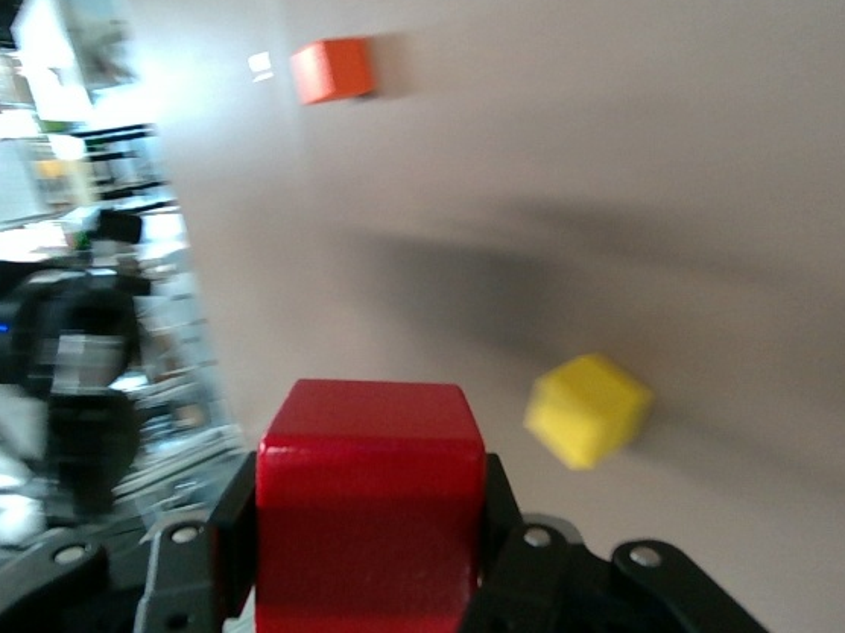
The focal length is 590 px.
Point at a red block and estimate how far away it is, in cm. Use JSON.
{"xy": [371, 466], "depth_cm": 12.8}
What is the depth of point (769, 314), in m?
0.303
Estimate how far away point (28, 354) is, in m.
0.315
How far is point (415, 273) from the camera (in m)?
0.567
